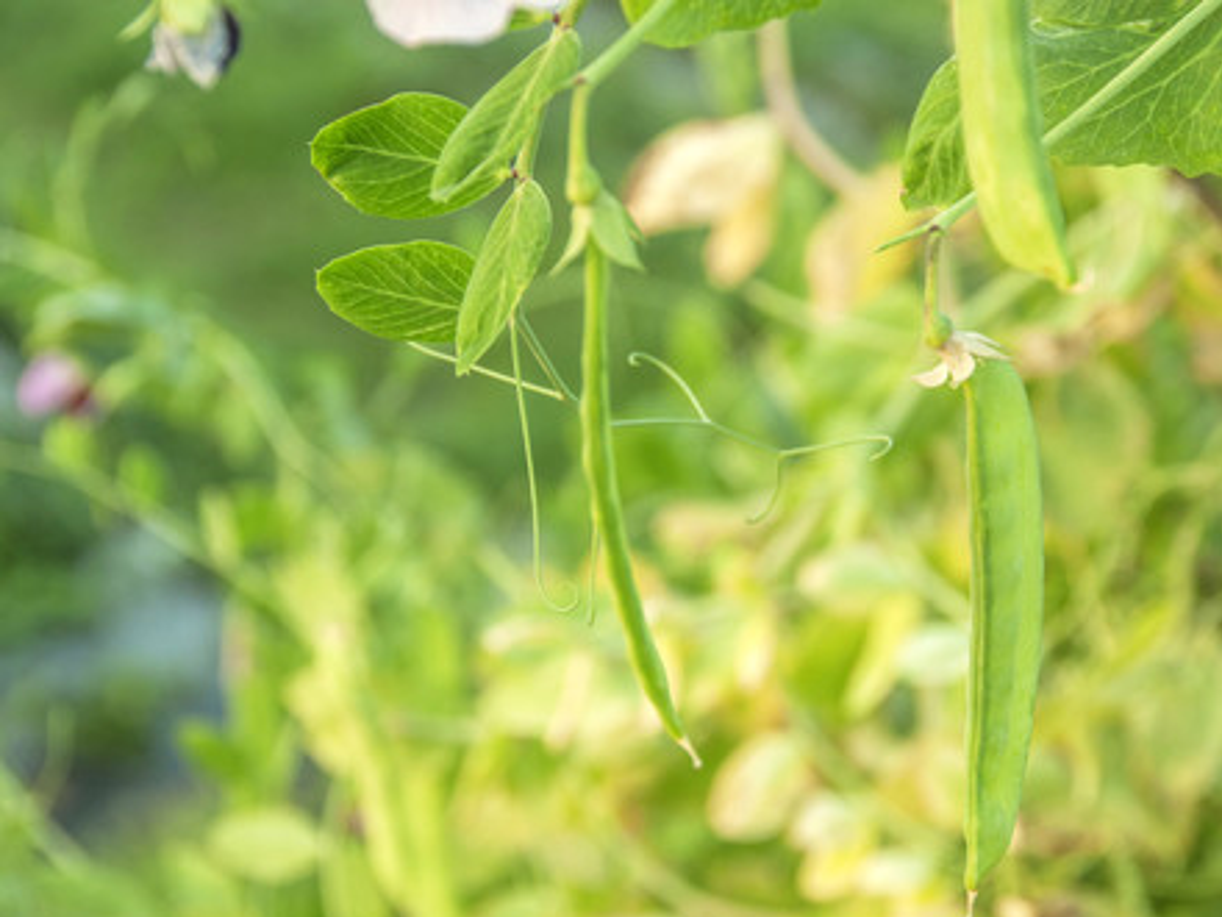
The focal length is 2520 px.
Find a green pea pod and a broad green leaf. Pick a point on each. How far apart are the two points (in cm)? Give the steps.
Green pea pod: pixel (1003, 607), depth: about 34.9 cm
Broad green leaf: pixel (504, 270), depth: about 36.2 cm
Difference in the image plane: about 8.5 cm
Depth difference = 36.2 - 34.9 = 1.3 cm
Straight-line distance = sqrt(difference in the image plane^2 + depth difference^2) = sqrt(8.5^2 + 1.3^2) = 8.6 cm
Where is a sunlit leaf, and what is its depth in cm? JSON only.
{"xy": [395, 157], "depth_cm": 37.6}
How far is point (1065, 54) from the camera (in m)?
0.397
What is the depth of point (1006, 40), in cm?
30.7
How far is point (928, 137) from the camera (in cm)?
37.9
